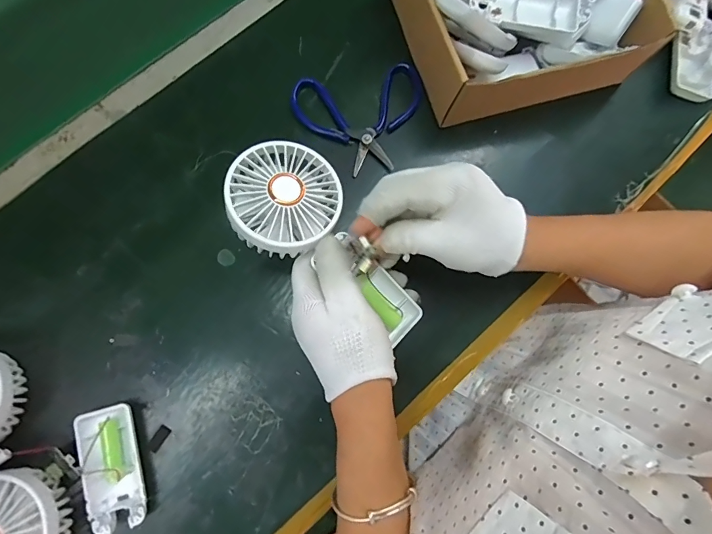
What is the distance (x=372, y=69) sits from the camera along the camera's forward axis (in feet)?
1.387

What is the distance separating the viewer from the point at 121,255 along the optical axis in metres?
0.366

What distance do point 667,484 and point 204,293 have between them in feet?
1.122

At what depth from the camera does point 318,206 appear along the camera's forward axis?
1.004ft

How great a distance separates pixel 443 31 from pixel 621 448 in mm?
328

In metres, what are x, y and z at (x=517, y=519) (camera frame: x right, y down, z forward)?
(0.081, 0.129, 0.210)

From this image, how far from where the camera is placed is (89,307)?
14.11 inches

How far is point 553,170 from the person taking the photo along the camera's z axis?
412 millimetres

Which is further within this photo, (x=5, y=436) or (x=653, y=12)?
(x=653, y=12)

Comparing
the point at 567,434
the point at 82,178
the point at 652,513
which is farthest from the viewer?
the point at 82,178

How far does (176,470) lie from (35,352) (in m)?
0.164

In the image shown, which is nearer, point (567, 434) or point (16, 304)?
point (567, 434)

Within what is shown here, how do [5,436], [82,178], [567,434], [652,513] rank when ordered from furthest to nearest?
[82,178] → [5,436] → [567,434] → [652,513]

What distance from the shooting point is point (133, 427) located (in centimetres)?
33.4

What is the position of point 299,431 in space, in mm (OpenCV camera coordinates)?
(-50, 144, 351)

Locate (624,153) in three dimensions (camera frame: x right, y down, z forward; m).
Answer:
(0.268, -0.114, 0.421)

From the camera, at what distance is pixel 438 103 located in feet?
1.305

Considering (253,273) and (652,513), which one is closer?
(652,513)

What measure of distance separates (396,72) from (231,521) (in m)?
0.450

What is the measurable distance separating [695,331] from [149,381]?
0.393 m

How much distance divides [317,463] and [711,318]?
0.294 metres

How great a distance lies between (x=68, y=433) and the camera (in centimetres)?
32.3

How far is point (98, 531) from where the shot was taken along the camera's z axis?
31.1 cm
